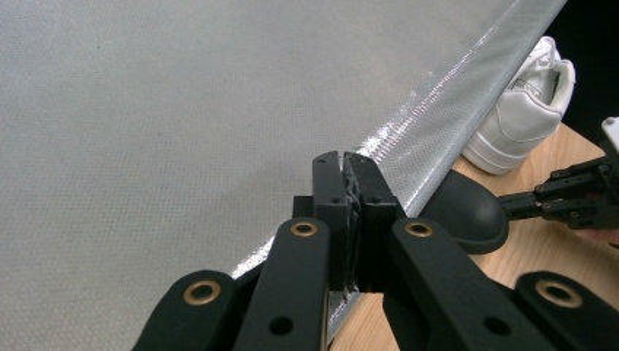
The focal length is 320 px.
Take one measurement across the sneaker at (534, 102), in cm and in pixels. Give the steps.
Physical size ≈ 16.5 cm
Edges: (486, 170), (565, 60)
Size in the image = √((565 − 486)² + (170 − 60)²) = 135 px
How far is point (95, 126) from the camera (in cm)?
12.7
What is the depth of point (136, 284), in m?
0.10
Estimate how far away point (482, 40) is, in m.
0.19
